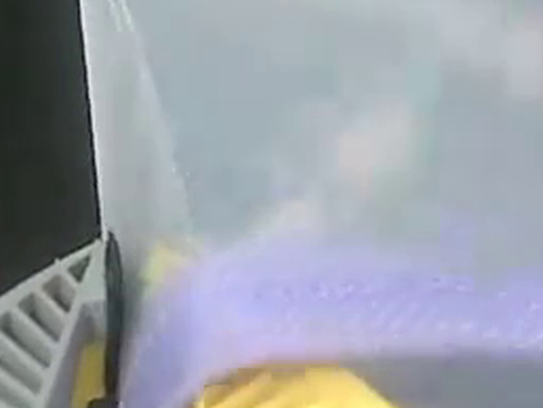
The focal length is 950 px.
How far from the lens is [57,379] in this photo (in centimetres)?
11.1

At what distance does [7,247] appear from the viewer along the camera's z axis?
0.292 m

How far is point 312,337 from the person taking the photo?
0.118m

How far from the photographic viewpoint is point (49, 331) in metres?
0.122

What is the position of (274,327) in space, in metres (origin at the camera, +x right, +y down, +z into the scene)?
(0.000, 0.015, 0.117)

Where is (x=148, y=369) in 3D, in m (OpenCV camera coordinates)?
(-0.015, 0.020, 0.118)

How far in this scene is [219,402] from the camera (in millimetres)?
109

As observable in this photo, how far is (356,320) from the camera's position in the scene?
123mm

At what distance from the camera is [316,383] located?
0.112m

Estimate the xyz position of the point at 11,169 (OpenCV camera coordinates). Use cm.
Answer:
(-8.0, -1.1, 29.1)

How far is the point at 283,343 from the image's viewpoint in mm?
116

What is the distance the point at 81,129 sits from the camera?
0.965 ft
